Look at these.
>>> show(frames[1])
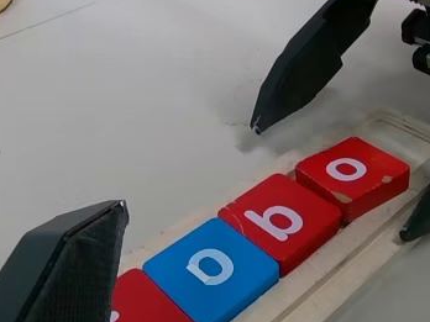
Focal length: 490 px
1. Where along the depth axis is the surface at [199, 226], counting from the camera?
Somewhere near 6.3 inches.
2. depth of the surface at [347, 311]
Somewhere near 5.6 inches.
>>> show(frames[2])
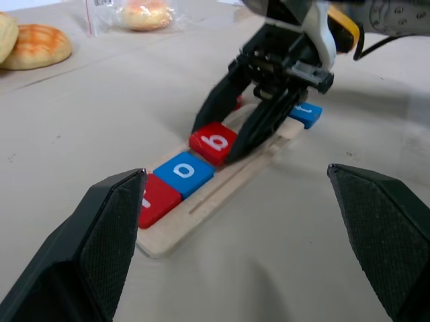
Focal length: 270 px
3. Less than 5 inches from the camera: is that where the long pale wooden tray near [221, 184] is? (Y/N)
N
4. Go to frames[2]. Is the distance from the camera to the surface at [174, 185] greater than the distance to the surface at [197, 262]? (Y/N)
Y
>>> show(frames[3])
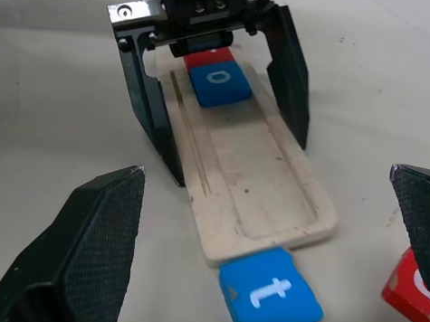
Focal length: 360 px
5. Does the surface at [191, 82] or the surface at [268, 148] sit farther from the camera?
The surface at [191, 82] is further.
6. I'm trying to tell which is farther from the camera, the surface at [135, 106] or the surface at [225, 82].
The surface at [225, 82] is more distant.
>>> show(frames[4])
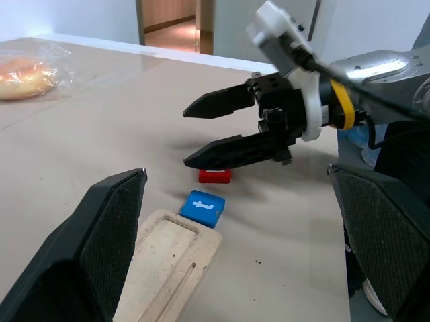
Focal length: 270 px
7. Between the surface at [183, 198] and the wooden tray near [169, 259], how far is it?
Close to 2.4 inches.
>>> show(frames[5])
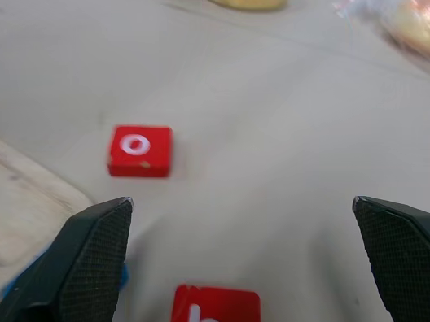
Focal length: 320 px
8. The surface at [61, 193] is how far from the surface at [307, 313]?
About 4.4 inches, straight-line.
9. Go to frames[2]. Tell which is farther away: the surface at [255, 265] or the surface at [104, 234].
The surface at [255, 265] sits farther back.
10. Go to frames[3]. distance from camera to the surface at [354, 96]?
About 9.6 inches.
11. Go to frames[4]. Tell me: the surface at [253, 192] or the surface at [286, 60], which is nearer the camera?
The surface at [286, 60] is closer to the camera.
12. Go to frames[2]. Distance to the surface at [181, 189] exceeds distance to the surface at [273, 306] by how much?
Approximately 1.7 inches.
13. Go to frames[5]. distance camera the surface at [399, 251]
It's about 3.1 inches away.
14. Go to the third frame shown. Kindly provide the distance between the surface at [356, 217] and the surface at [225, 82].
4.4 inches or so.
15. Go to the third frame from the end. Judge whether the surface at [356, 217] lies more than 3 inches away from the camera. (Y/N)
Y
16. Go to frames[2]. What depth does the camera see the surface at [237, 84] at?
About 8.6 inches.
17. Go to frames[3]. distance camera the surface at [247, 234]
It's 6.2 inches away.
